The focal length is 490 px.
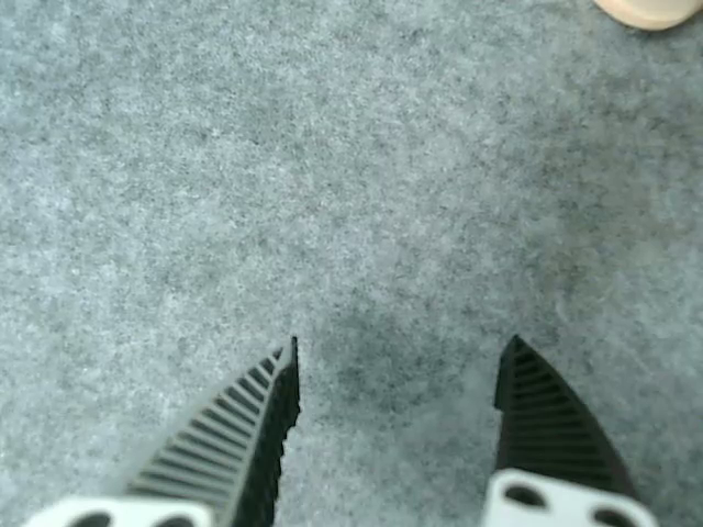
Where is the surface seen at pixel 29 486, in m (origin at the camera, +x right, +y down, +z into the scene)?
(-0.088, 0.062, 0.135)

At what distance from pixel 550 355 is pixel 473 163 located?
56 mm

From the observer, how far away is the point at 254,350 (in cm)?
13.6

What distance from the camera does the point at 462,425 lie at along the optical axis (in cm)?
13.4

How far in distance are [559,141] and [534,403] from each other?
0.079 meters

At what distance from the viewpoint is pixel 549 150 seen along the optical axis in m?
0.138

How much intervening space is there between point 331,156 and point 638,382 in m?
0.104

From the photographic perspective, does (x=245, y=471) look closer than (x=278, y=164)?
Yes

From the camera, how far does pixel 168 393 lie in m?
0.136

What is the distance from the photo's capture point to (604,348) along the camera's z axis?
0.135m

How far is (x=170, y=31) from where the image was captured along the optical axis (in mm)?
142

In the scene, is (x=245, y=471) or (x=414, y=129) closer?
(x=245, y=471)

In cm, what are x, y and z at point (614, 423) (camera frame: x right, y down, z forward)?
(7.1, 4.3, 13.4)

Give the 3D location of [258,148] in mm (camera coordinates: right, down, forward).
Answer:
(-26, -32, 139)

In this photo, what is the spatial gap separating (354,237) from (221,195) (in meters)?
0.039

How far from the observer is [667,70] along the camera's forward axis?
0.455 feet

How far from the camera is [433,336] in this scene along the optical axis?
5.33 inches

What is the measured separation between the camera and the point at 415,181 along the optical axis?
0.138 metres

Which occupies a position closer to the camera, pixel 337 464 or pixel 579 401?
pixel 579 401

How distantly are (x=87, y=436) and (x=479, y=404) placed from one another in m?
0.107

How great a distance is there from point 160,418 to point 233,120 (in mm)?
85
